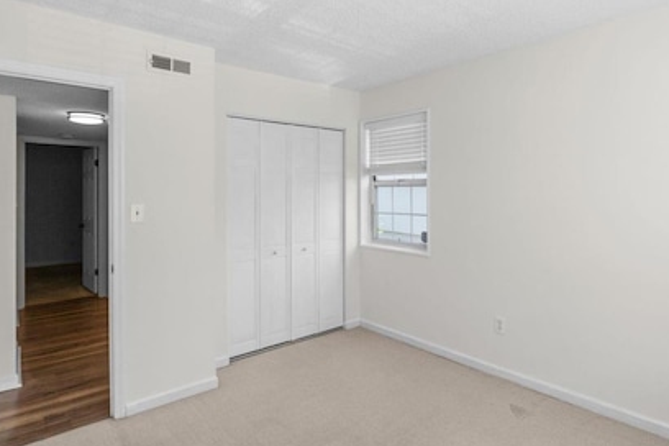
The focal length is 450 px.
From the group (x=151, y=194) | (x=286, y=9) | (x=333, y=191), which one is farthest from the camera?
(x=333, y=191)

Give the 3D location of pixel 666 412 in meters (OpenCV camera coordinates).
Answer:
(1.94, 1.11, 2.44)

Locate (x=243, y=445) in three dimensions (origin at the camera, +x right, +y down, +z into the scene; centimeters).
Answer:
(-48, 123, 274)

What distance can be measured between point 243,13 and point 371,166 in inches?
89.2

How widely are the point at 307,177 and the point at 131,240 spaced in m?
1.73

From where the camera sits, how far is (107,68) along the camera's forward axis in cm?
303

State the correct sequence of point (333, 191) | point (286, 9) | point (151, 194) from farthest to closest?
point (333, 191), point (151, 194), point (286, 9)

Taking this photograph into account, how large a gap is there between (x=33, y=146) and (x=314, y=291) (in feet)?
24.5

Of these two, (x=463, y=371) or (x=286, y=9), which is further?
(x=463, y=371)

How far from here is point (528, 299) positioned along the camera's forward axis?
3177 millimetres

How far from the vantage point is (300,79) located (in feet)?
13.8

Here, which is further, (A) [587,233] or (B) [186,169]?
(B) [186,169]

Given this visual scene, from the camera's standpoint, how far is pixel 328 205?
182 inches

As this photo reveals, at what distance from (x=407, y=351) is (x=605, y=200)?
2188mm

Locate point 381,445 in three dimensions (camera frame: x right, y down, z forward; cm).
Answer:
(29, 124, 262)

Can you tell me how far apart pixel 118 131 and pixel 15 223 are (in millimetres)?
1472

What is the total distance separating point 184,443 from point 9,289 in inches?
80.2

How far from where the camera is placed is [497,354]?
344 centimetres

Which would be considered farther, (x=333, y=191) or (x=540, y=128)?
(x=333, y=191)

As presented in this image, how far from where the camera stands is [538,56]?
2969 mm

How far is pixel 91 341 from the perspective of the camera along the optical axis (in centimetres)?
485

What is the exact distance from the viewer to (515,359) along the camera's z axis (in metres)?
3.31

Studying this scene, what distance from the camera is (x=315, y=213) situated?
4.55 meters
